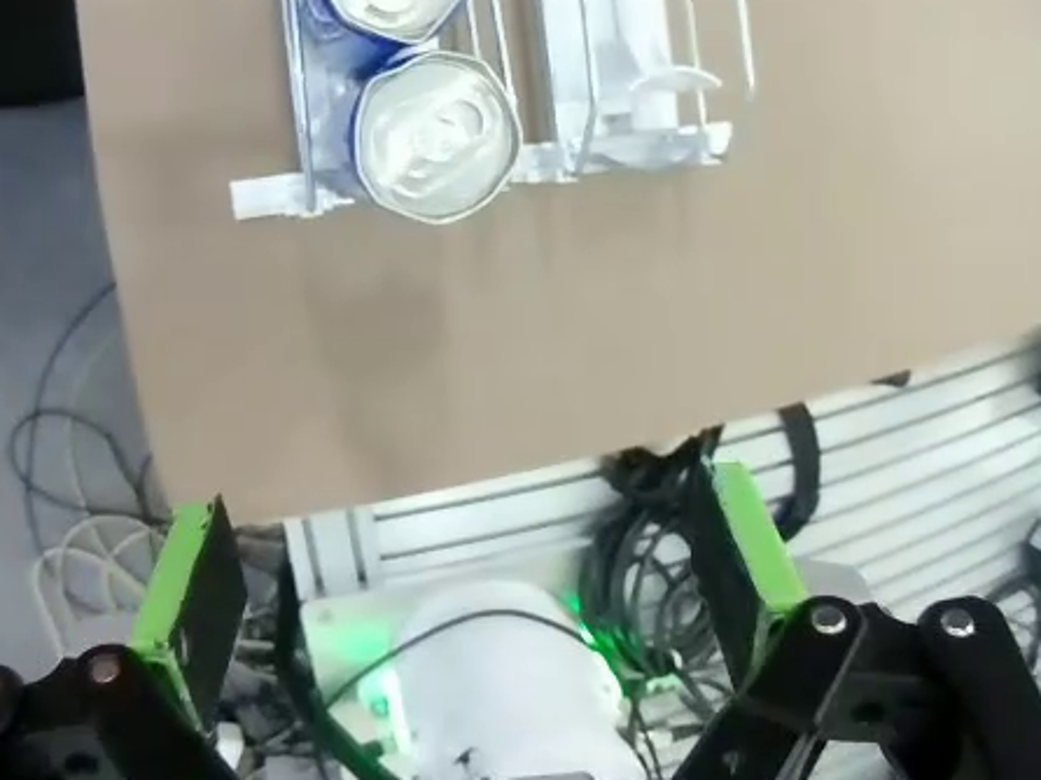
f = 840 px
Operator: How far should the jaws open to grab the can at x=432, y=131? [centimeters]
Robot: 5.0
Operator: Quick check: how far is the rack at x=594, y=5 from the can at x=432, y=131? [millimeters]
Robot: 183
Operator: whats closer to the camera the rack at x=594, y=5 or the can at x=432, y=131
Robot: can
